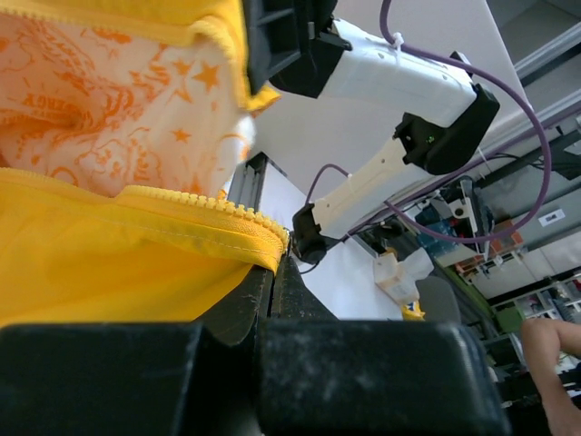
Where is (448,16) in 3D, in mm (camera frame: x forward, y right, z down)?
(646, 285, -370)

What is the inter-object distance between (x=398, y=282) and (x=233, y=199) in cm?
56.2

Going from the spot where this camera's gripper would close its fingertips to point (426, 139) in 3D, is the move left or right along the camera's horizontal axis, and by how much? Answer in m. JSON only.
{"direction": "right", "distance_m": 0.175}

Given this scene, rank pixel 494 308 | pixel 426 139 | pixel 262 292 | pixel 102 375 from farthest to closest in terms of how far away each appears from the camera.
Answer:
pixel 494 308, pixel 426 139, pixel 262 292, pixel 102 375

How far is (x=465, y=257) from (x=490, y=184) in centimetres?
95.4

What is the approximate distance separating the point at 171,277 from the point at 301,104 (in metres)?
0.71

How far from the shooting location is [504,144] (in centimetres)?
80.5

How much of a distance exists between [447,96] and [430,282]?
1.48 metres

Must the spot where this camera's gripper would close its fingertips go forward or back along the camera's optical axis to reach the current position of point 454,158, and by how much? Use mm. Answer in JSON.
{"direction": "forward", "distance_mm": 300}

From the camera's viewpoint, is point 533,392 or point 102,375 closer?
point 102,375

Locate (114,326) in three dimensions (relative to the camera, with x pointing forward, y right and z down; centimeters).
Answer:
(3.5, -1.7, 1.1)

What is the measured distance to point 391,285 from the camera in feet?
3.42

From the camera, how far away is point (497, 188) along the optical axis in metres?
4.31

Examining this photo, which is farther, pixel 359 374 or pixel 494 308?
pixel 494 308

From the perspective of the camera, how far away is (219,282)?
134mm

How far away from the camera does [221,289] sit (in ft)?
0.44

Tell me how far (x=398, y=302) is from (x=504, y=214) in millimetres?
3931

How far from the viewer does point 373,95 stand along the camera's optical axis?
1.189 feet

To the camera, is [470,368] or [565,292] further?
[565,292]

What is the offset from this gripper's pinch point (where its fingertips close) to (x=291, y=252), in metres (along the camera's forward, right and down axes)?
(0.504, 0.003, 0.043)

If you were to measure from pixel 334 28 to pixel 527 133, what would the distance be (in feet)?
2.21

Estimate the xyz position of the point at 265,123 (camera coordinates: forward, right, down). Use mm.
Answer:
(820, -65, -220)

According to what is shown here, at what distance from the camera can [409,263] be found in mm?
1043

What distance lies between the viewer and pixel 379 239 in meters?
1.27

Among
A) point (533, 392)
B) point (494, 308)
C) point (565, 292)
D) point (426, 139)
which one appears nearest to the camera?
point (426, 139)

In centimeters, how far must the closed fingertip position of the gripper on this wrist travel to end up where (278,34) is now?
12.4

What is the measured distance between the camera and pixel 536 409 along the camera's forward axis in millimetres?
927
